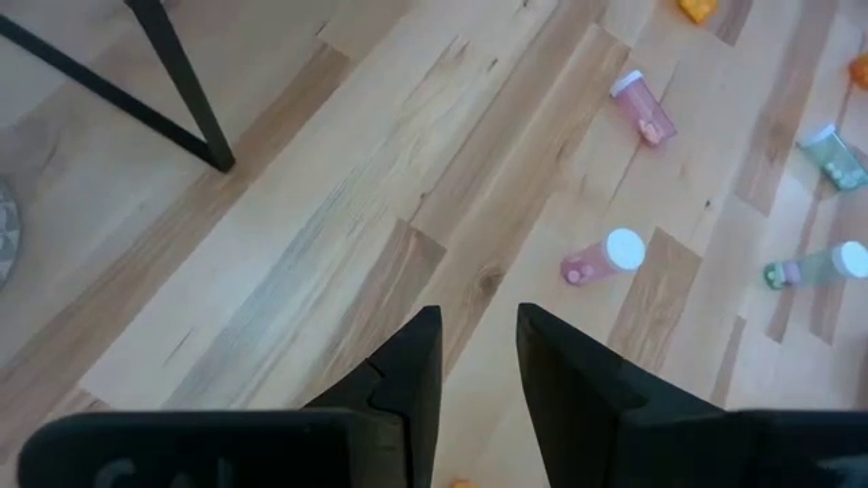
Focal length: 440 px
If only the gripper can move, must it move right to line up with the pink bottle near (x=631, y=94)?
1: No
2: Yes
2: Yes
In the camera view, which horizontal direction from the white cap near (x=621, y=244) is the gripper in?
1: left
2: right
1: left
Which way, up or down in the image, would the pink bottle have to slide to end up at the white cap near (x=621, y=244)?
1: down
2: up
1: down
